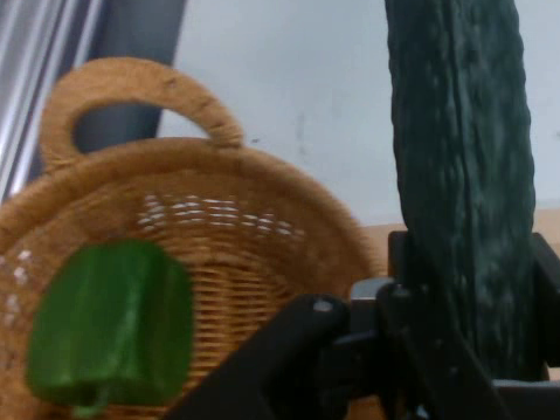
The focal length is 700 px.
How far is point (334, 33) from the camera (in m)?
0.482
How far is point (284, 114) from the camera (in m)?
0.464
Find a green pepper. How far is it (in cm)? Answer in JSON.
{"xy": [111, 325], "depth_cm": 33.6}
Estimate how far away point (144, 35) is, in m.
0.826
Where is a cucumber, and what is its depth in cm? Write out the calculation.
Location: (456, 157)
Edges: (392, 126), (530, 115)
Size in the image = sqrt((530 - 392)^2 + (126 - 115)^2) = 138 px
Real size ≈ 3.1 cm
Depth = focal length * real size / size in the image = 700 * 3.1 / 138 = 15.7 cm
